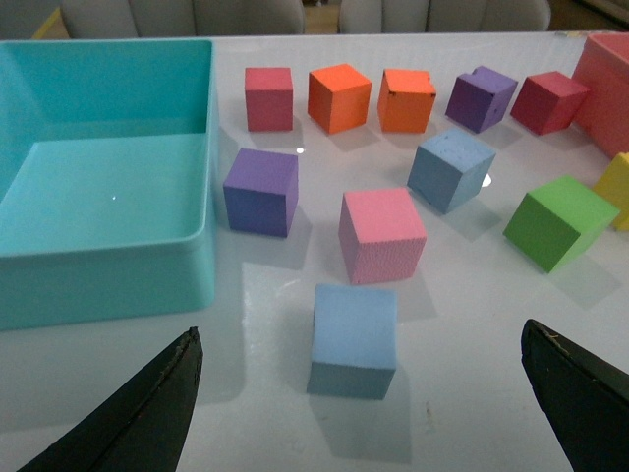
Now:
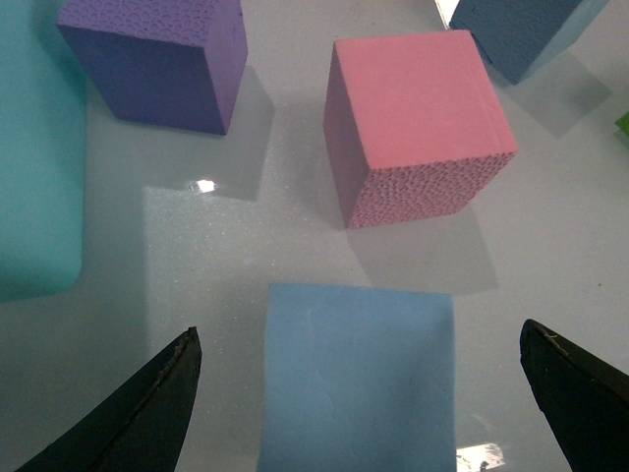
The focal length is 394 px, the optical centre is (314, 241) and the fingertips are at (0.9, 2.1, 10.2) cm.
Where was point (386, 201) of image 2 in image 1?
[370, 263]
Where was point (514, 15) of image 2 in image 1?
[436, 180]
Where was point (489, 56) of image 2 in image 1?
[429, 200]
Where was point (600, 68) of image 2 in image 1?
[495, 207]
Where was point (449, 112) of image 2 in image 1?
[395, 221]
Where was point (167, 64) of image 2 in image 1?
[267, 202]
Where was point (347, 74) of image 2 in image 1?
[349, 205]
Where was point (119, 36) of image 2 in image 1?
[248, 190]
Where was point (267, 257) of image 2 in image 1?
[308, 298]
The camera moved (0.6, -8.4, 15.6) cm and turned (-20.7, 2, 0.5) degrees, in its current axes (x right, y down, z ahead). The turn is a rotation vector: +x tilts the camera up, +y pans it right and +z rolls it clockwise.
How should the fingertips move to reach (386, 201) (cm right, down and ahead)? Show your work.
In image 1: (370, 263)
Lens distortion: small
With the camera's turn undone = (370, 263) rotated by (20.7, -2, -0.5) degrees = (358, 116)
Parallax in y = 116 - 201 = -85 px
Pixels from centre = 116 - 241 = -125 px
Depth = (focal length × move down - pixels from centre × move ahead) / parallax = (394 × (-8.4) - (-125) × 15.6) / (-85) = (-3309.6 - (-1950)) / (-85) = -1359.6 / (-85) = 16.0 cm
Right of the camera = (x - centre x) × depth / focal length = (386 - 314) × 16.0 / 394 = 2.9 cm
Down from the camera = (y - centre y) × depth / focal length = (201 - 241) × 16.0 / 394 = -1.6 cm
Offset = (right, down, depth) - fingertips = (2.9, -1.6, 16.0) - (0.9, 2.1, 10.2) = (2.0, -3.7, 5.8) cm
Would the fingertips close on that exact spot? no
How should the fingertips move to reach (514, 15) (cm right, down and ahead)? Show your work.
In image 1: (436, 180)
Lens distortion: small
With the camera's turn undone = (436, 180) rotated by (20.7, -2, -0.5) degrees = (435, 19)
Parallax in x = 435 - 514 = -79 px
Pixels from centre = 435 - 314 = 121 px
Depth = (focal length × move right - pixels from centre × move ahead) / parallax = (394 × 0.6 - 121 × 15.6) / (-79) = (236.4 - 1887.6) / (-79) = -1651.2 / (-79) = 20.9 cm
Right of the camera ≈ 10.8 cm
Down from the camera ≈ -12.2 cm
Offset = (right, down, depth) - fingertips = (10.8, -12.2, 20.9) - (0.9, 2.1, 10.2) = (9.9, -14.3, 10.7) cm
Would the fingertips close on that exact spot? no
